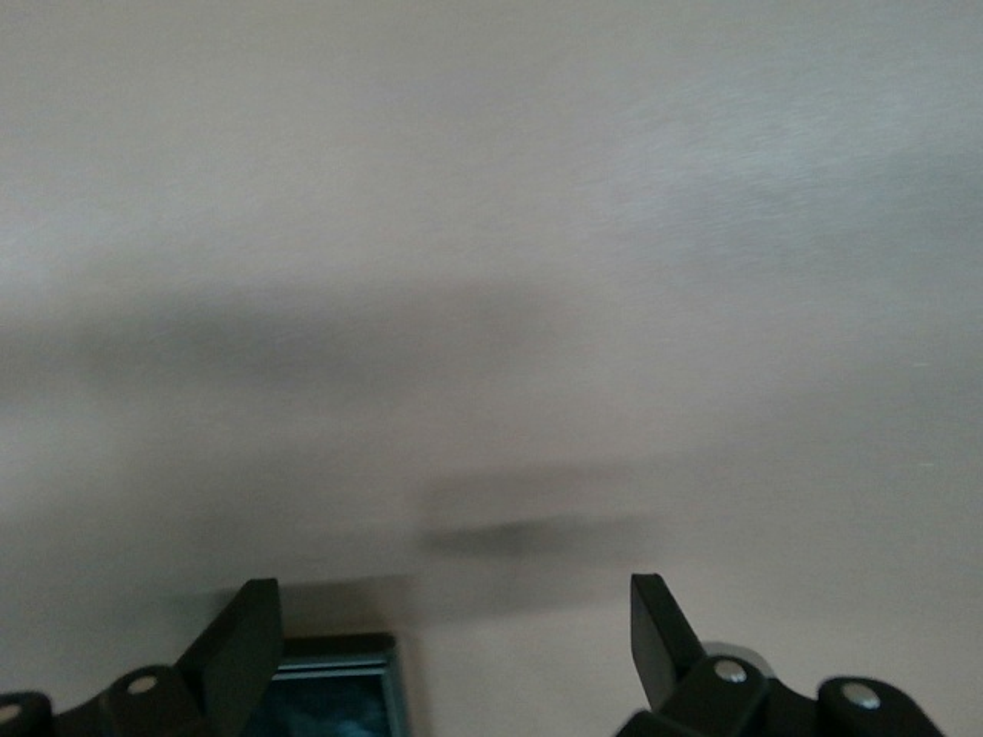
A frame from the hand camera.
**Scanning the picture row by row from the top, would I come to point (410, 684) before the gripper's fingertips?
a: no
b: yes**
a

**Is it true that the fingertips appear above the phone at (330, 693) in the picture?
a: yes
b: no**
a

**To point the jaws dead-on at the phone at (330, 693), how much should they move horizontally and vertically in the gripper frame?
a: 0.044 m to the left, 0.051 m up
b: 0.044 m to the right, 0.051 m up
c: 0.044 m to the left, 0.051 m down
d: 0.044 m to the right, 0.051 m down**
c

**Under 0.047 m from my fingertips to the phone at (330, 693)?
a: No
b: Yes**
a

